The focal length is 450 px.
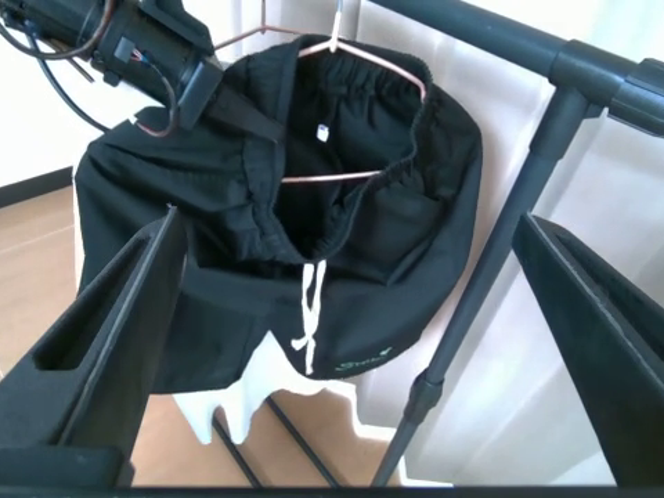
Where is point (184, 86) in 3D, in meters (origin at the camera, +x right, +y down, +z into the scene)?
(-0.109, -0.120, 0.325)

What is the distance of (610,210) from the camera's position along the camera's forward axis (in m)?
0.557

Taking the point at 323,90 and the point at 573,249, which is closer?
the point at 573,249

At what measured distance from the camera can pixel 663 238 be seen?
0.551 m

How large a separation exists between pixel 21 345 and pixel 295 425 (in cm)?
95.8

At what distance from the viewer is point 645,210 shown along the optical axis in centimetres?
54.4

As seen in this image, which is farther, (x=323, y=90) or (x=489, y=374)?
(x=489, y=374)

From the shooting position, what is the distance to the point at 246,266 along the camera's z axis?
491 mm

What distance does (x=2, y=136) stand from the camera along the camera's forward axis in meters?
1.816

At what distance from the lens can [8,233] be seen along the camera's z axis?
1796 millimetres

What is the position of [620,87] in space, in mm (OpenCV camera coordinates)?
(163, -91, 256)

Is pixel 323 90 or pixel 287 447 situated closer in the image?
pixel 323 90

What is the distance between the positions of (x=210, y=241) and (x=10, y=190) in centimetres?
197.8

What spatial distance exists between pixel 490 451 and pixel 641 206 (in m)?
0.639

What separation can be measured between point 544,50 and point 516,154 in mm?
392

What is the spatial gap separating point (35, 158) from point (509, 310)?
2.077m

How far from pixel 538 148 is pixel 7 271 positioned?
1925 mm

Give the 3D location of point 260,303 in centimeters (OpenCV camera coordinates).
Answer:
(-8.4, 6.3, 51.7)

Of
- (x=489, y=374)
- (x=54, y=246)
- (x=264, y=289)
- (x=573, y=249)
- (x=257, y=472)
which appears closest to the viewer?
(x=573, y=249)

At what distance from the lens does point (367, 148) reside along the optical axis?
1.718 feet

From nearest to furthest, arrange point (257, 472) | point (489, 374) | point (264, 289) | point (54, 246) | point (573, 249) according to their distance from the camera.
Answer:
point (573, 249) → point (264, 289) → point (489, 374) → point (257, 472) → point (54, 246)

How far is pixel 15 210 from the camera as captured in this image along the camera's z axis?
189.2 cm

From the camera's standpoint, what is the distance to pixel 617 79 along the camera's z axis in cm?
25.7
